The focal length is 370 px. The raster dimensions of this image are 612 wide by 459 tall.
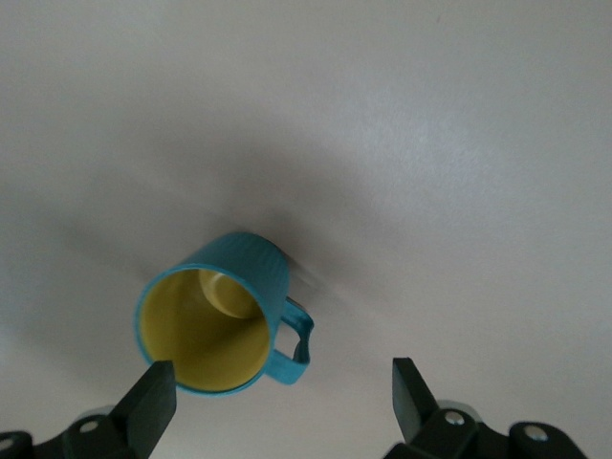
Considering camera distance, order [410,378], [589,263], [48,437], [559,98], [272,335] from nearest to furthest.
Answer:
[410,378] → [272,335] → [559,98] → [589,263] → [48,437]

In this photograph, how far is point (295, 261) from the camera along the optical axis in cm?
29.6

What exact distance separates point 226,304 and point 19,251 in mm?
187

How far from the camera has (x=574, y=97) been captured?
9.86 inches

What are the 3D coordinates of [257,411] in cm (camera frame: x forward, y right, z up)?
(32.9, -4.5, -16.2)

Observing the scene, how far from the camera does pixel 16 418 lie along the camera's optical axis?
14.05 inches

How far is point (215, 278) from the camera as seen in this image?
30.3 cm

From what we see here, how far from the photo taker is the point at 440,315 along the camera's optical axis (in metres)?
0.293

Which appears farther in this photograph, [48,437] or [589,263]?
[48,437]

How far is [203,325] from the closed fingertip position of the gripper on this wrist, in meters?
0.136

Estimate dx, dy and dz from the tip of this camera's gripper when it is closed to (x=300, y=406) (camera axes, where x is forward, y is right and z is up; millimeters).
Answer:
(160, 4, -95)

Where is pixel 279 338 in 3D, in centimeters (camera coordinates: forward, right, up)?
(31.2, -2.4, -9.1)

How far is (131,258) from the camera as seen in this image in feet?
1.013

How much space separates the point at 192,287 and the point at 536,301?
270 mm

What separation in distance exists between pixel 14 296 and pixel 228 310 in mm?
197

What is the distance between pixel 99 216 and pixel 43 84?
0.109 m

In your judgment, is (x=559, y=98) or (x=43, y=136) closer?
(x=559, y=98)

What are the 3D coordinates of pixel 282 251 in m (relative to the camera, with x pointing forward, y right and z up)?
(0.295, -0.021, -0.016)

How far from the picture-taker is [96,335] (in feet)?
1.076

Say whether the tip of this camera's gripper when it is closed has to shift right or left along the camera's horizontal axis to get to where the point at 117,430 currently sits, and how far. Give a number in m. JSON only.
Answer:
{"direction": "left", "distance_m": 0.045}

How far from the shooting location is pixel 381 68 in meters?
0.258

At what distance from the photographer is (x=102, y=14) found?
0.269 metres

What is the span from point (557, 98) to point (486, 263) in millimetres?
125

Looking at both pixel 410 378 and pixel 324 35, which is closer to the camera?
pixel 410 378

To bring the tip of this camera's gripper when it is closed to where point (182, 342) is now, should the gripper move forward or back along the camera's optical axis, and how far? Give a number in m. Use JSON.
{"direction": "forward", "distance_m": 0.087}

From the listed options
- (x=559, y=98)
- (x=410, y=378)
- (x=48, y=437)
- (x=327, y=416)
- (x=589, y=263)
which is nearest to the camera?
(x=410, y=378)

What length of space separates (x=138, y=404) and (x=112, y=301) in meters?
0.233
